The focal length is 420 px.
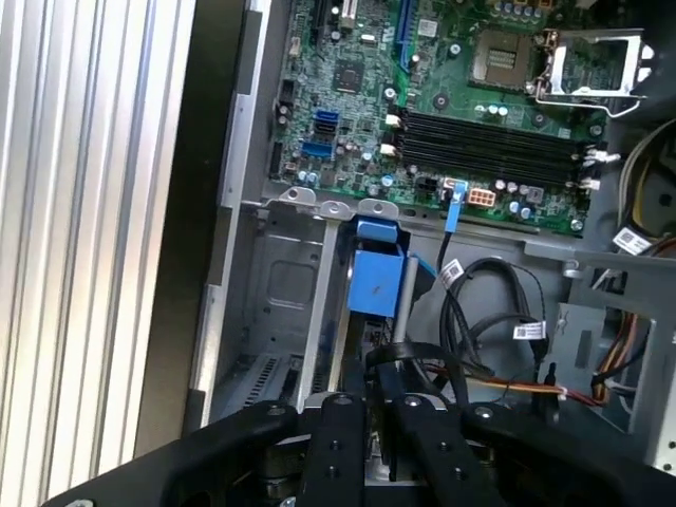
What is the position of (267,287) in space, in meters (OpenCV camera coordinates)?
(-0.058, 0.024, 0.341)

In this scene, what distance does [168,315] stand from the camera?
0.547 ft

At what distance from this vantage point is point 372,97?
1.034 feet

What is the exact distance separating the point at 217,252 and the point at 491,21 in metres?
0.278

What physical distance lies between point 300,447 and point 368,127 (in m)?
0.256

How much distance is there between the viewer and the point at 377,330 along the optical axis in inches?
7.37

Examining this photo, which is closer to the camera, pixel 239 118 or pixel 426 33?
pixel 239 118

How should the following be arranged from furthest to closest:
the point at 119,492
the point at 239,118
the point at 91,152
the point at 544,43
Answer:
the point at 91,152
the point at 544,43
the point at 239,118
the point at 119,492

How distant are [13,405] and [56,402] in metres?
0.036

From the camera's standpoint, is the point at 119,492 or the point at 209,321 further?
the point at 209,321

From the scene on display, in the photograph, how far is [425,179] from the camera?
1.010 feet

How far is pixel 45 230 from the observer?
1.126 feet

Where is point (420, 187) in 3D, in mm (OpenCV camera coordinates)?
(61, -53, 312)

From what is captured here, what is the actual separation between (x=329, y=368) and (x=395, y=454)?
0.286 ft

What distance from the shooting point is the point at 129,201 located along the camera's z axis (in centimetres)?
34.0

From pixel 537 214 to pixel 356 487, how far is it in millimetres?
297

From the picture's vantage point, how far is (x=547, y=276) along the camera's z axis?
33.5cm

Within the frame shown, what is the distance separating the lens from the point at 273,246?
0.338 meters

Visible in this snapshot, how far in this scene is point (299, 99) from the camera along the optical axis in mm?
315

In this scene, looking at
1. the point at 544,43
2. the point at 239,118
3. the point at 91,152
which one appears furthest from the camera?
the point at 91,152

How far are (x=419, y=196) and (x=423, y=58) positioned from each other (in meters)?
0.104

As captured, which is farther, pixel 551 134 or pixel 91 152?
pixel 91 152

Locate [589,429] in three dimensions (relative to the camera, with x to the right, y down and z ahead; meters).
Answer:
(0.161, 0.110, 0.265)
